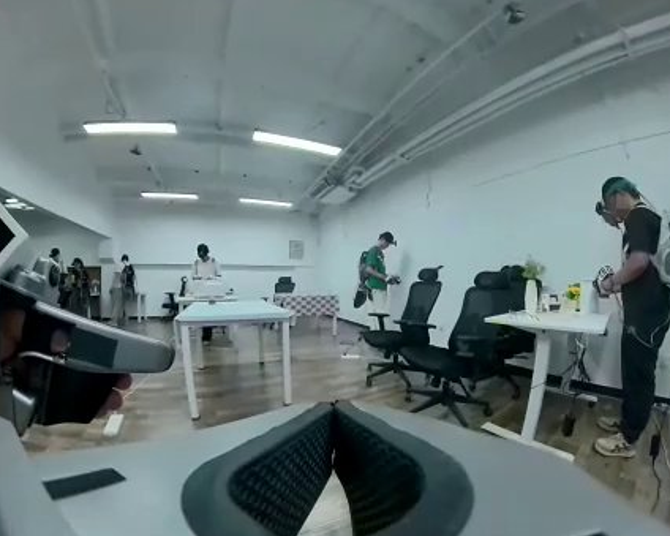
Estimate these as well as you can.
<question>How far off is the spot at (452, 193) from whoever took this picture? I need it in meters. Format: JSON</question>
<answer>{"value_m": 2.878}</answer>
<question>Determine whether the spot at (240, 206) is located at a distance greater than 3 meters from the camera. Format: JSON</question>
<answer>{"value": true}</answer>
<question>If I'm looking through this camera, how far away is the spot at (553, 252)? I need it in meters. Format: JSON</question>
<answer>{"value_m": 1.747}</answer>
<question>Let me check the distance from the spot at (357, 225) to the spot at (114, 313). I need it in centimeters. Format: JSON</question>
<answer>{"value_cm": 568.1}</answer>
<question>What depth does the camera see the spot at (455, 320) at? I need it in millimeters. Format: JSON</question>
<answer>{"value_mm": 2747}</answer>
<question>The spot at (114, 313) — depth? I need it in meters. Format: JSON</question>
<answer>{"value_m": 4.071}</answer>
